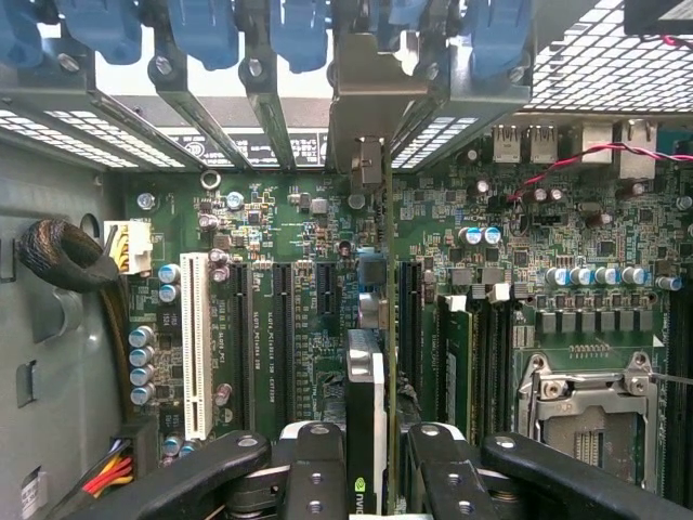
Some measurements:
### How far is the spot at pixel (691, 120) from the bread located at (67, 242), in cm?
This photo doesn't show any bread.

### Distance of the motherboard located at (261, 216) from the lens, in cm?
20.6 cm

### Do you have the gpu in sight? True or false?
true

